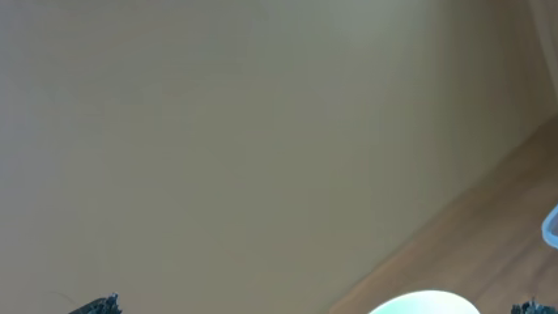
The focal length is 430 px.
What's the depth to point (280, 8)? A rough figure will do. approx. 71 cm
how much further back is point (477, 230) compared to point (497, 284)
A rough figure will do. approx. 15 cm
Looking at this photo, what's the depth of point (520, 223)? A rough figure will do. approx. 69 cm
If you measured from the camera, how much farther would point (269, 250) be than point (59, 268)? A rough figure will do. approx. 11 cm
